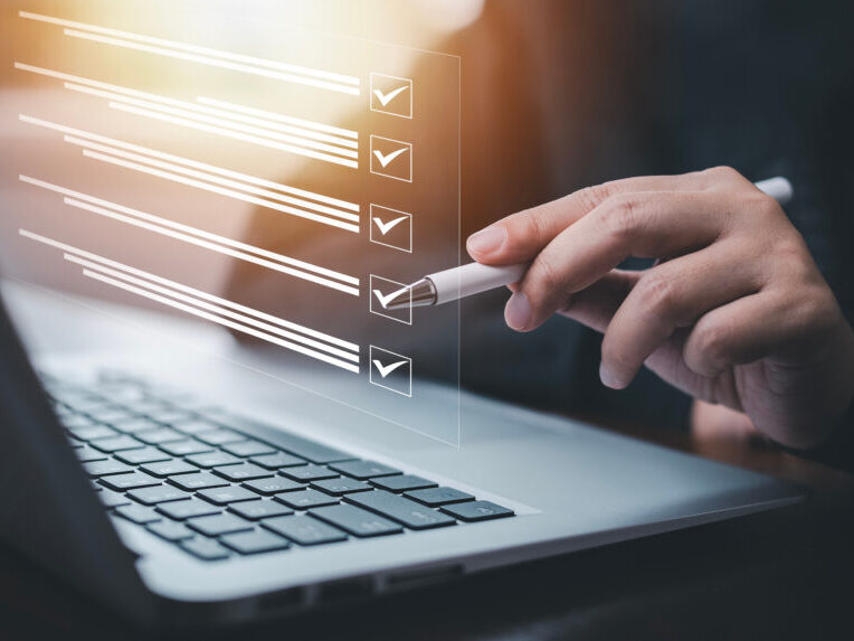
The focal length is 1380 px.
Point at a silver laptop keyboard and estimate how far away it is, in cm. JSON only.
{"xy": [239, 478], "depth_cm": 46.3}
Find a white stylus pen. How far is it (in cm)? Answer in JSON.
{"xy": [508, 274], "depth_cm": 51.5}
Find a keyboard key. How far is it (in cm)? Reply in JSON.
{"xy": [297, 444], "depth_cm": 51.4}
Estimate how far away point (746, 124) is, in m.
0.729
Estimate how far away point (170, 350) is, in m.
0.665
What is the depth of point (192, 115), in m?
0.569
